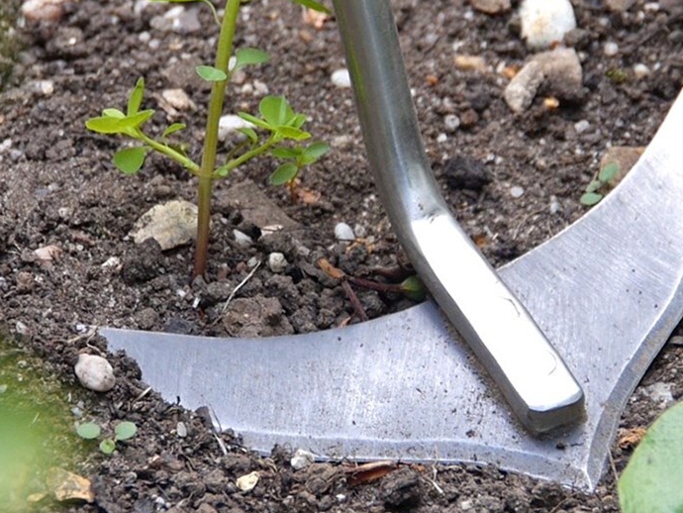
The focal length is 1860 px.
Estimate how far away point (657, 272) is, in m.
0.508
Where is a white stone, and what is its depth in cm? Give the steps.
Position in the image: (167, 225)
Edge pixels: (131, 234), (197, 217)
Size in pixels = sqrt((197 - 131)**2 + (234 - 217)**2) = 68 px
Actual size ~ 1.9 cm
Depth = focal length * actual size / size in pixels = 1860 * 1.9 / 68 = 52.0 cm
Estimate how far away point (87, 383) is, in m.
0.481
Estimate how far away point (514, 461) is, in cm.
47.4
